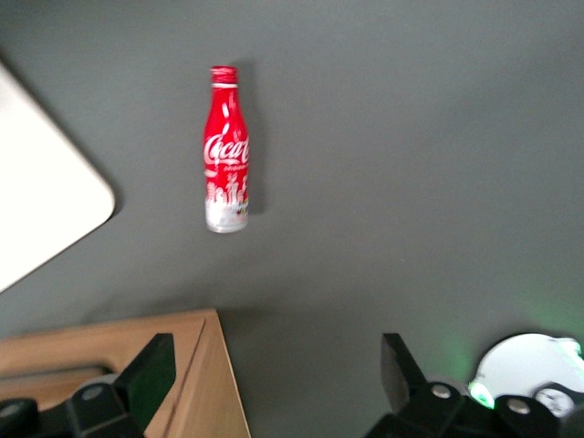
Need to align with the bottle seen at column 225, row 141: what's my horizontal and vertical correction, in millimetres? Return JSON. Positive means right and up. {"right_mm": -68, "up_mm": 108}
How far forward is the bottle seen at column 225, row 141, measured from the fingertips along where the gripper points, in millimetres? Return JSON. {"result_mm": 244}
